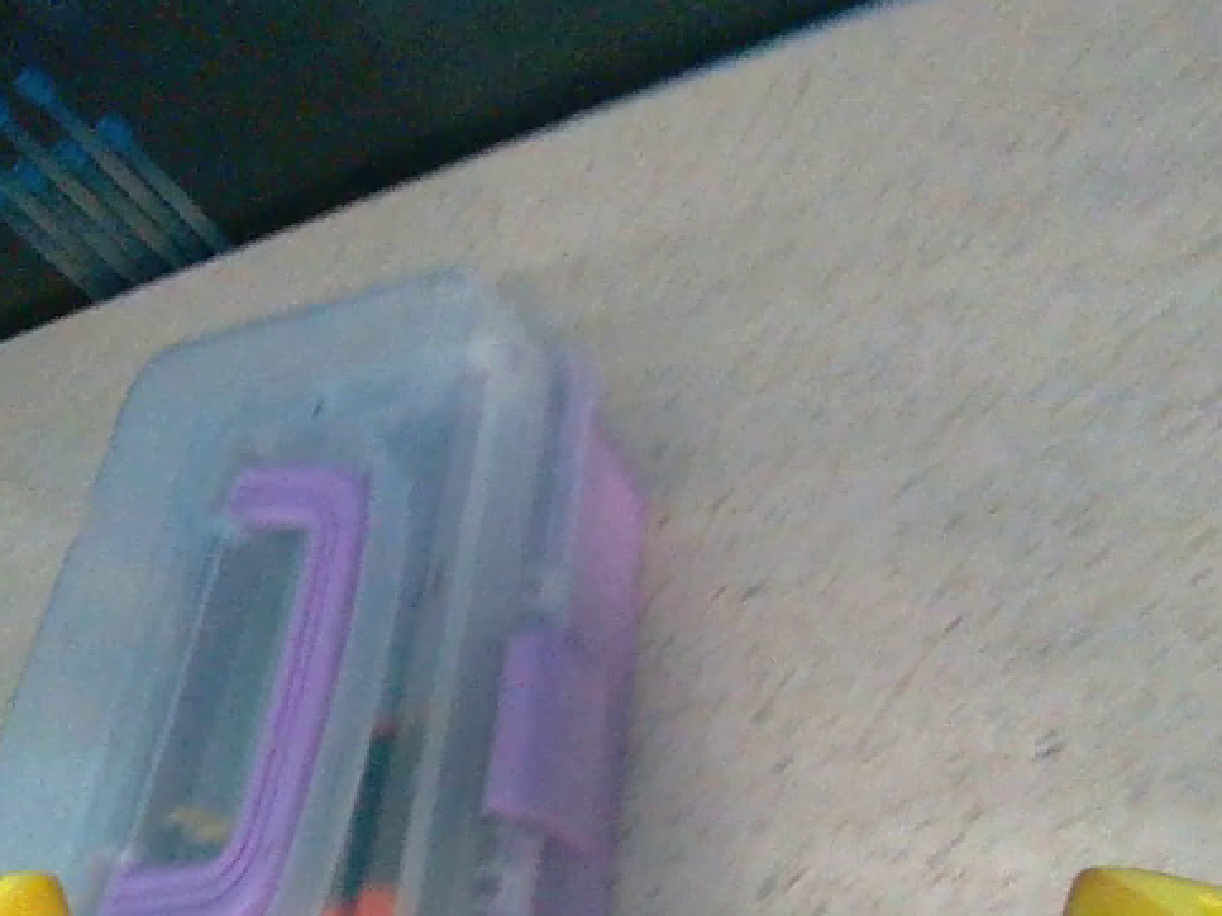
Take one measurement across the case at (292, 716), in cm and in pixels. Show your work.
Physical size ≈ 18.0 cm
Endpoints: (20, 692), (624, 747)
Size in pixels = √((624 − 20)² + (747 − 692)²) = 606 px
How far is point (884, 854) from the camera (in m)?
0.276
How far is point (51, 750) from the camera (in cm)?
26.6
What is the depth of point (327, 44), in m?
0.502
